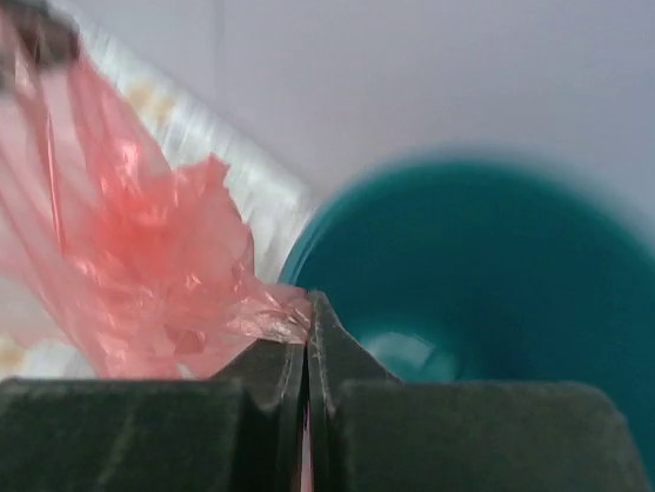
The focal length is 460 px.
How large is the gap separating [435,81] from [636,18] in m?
0.138

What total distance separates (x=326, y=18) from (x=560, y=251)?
0.863ft

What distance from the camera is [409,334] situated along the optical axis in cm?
43.7

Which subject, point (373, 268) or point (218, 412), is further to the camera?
point (373, 268)

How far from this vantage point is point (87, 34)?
2.204ft

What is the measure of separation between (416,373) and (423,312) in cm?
5.9

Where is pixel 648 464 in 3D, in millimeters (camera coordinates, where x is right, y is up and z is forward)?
(180, -122, 263)

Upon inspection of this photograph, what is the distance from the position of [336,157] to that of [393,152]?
3.10 inches

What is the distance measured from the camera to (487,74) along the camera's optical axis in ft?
1.100

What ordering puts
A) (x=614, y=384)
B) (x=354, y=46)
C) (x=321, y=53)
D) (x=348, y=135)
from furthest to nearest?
(x=348, y=135), (x=321, y=53), (x=354, y=46), (x=614, y=384)

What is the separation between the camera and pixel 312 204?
1.947ft

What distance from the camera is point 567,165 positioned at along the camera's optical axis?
344 mm

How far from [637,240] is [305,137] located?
0.338 metres

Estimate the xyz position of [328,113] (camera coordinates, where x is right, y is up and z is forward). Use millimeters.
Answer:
(1, 133, 466)

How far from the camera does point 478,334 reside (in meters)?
0.411

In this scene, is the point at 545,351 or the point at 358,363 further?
the point at 545,351

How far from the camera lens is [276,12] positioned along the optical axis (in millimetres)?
417

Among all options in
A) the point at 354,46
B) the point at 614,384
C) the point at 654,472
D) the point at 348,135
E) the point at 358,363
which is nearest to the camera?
the point at 358,363

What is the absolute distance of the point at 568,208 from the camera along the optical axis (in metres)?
0.294

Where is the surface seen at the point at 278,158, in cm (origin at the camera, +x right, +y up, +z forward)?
(-6.2, 11.0, 57.7)

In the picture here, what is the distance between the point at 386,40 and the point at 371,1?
0.031 m

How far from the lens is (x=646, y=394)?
281mm

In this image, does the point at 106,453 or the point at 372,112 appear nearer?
the point at 106,453
